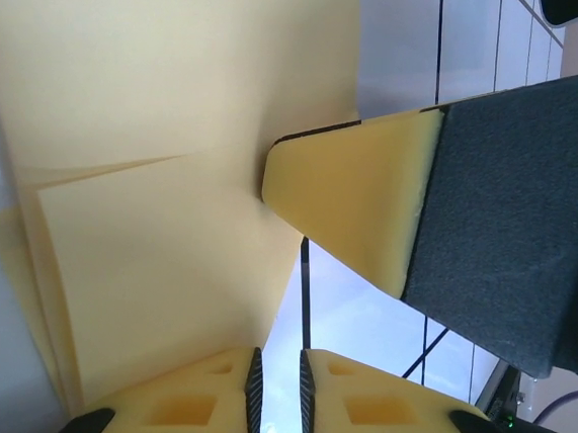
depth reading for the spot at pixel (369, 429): 5.8 cm
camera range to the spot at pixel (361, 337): 15.0 cm
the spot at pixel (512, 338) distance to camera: 7.4 cm
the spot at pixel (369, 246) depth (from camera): 7.6 cm
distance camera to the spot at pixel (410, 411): 6.5 cm
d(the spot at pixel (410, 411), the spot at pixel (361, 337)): 8.7 cm
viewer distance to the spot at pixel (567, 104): 6.7 cm
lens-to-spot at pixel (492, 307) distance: 7.3 cm
